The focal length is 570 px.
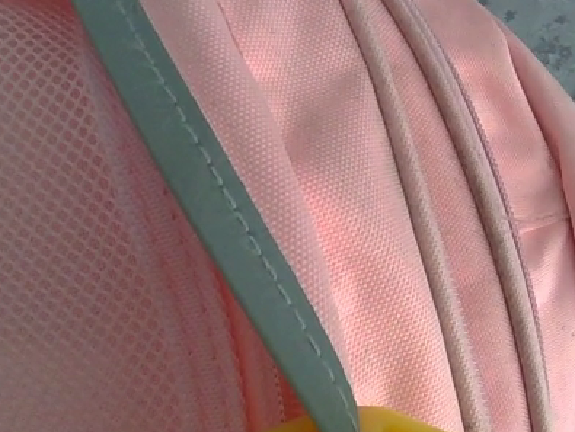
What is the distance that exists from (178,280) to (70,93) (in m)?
0.039

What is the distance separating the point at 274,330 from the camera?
7.2 cm

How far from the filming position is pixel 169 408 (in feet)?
0.339

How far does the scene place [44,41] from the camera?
10.9 centimetres

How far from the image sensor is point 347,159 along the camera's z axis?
121 mm

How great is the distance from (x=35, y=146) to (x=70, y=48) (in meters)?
0.019

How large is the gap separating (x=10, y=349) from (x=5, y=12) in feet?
0.202

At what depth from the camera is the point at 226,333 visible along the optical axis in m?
0.101

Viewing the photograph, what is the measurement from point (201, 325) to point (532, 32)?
0.619 m

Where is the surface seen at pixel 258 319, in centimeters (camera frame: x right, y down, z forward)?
(-0.3, 1.3, 7.2)

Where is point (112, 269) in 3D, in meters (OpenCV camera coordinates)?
(-0.031, 0.010, 0.105)

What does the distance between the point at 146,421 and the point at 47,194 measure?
4.4cm

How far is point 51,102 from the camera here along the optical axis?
107 mm

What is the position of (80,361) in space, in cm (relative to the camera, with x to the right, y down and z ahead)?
(-3.7, 2.6, 10.6)

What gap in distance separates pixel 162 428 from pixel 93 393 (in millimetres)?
14

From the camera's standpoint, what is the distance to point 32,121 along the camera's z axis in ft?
0.352

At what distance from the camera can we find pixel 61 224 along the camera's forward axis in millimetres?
106

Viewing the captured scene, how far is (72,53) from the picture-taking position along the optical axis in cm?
10.8
